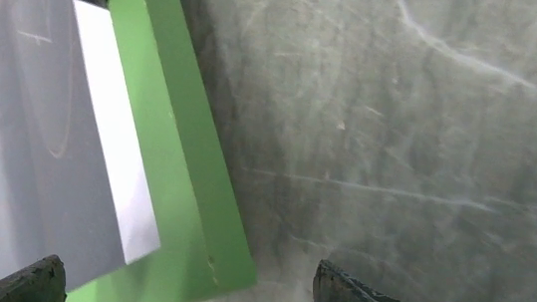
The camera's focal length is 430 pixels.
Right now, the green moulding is 1.3 cm from the gripper tips.
